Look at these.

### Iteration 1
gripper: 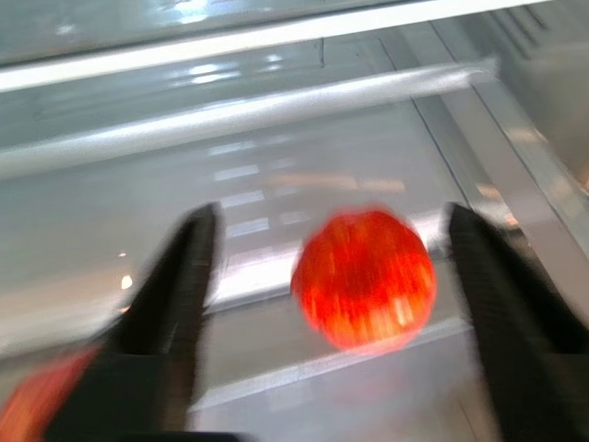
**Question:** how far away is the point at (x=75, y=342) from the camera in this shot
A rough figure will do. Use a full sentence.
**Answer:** Seen from the camera, the point at (x=75, y=342) lies at a depth of 317 mm.


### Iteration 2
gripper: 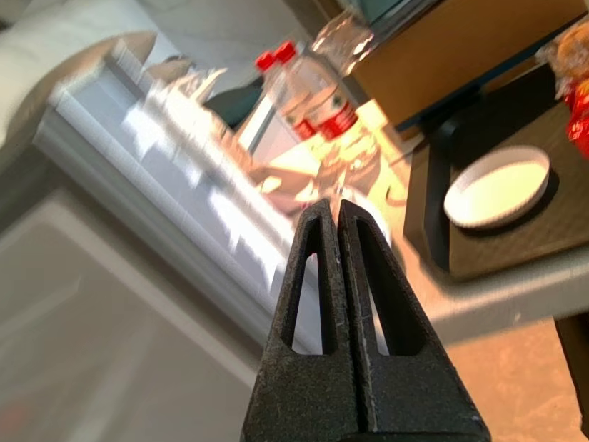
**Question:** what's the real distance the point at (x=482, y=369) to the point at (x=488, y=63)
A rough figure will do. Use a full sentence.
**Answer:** The estimated distance from the point at (x=488, y=63) to the point at (x=482, y=369) is 975 mm.

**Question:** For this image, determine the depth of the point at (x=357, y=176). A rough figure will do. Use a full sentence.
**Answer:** In camera coordinates, the point at (x=357, y=176) has a depth of 701 mm.


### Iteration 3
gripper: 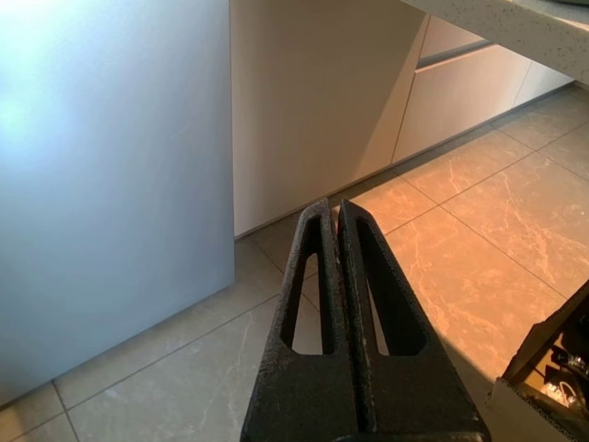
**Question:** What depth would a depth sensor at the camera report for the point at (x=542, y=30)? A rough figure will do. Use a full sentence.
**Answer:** From the lens, the point at (x=542, y=30) is about 415 mm away.

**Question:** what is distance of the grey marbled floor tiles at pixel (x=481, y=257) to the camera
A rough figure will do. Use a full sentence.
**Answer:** The camera sees the grey marbled floor tiles at pixel (x=481, y=257) at a depth of 1328 mm.

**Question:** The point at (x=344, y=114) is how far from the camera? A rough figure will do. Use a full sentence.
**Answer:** From where the picture was taken, the point at (x=344, y=114) is about 1179 mm away.


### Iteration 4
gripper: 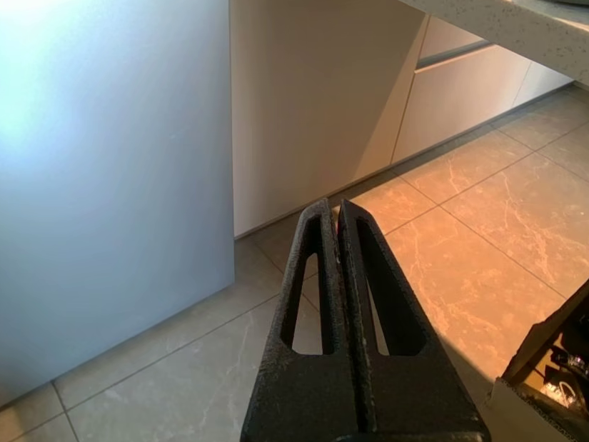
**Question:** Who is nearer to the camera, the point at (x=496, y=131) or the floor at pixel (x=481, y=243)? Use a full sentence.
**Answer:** Comparing the point at (x=496, y=131) with the floor at pixel (x=481, y=243), the nearer to the camera is the floor at pixel (x=481, y=243).

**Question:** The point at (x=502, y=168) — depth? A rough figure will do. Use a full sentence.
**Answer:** Looking through the camera, the point at (x=502, y=168) is about 1646 mm away.

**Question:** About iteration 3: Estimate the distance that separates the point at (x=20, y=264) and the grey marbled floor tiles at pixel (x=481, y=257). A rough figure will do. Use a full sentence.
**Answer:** The straight-line distance between the point at (x=20, y=264) and the grey marbled floor tiles at pixel (x=481, y=257) is 1146 mm.

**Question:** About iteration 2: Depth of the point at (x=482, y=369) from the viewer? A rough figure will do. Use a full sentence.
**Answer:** From the lens, the point at (x=482, y=369) is about 1311 mm away.

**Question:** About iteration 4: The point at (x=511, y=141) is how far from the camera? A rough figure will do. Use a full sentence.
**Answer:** The point at (x=511, y=141) sits 1772 mm from the camera.

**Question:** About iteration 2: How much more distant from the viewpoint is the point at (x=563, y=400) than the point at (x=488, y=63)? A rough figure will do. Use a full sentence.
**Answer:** Relative to the point at (x=488, y=63), the point at (x=563, y=400) is further back by 471 mm.

